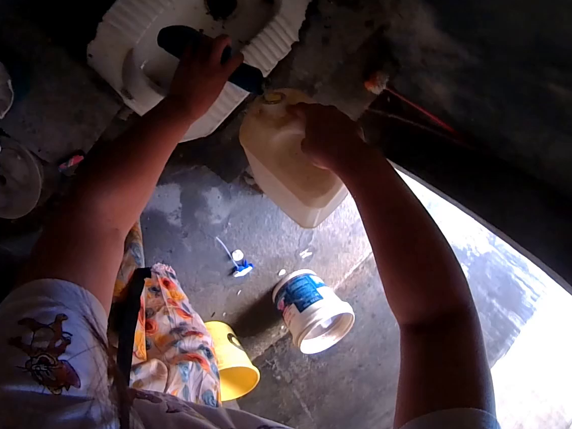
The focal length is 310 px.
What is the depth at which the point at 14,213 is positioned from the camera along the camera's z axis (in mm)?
594

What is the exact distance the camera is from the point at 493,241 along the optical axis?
4.467ft

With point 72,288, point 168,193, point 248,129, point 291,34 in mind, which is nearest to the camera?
point 72,288

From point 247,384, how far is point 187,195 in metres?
1.00

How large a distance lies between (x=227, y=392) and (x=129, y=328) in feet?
3.98

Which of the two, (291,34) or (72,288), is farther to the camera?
(291,34)

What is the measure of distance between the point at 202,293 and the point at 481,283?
134.0cm

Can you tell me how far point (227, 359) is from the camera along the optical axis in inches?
49.67

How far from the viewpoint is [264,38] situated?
733 mm

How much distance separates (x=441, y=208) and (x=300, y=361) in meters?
1.19

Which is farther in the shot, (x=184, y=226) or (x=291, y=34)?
(x=184, y=226)

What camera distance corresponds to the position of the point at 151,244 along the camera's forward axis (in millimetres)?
1063

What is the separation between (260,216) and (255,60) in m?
0.63

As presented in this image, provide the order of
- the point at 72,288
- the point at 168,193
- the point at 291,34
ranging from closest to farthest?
the point at 72,288 < the point at 291,34 < the point at 168,193

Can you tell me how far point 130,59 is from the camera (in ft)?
1.97

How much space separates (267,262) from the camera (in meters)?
1.40

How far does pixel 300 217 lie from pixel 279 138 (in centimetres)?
21.6

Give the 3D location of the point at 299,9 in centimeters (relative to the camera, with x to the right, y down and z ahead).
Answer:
(5.3, -55.1, 71.2)

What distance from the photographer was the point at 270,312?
1604 millimetres

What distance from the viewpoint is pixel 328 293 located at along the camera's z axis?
142.6 cm

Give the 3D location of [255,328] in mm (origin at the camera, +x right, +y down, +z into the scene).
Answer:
(-155, 632, 1626)

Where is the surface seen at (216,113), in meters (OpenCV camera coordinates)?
(-0.186, -0.270, 0.790)
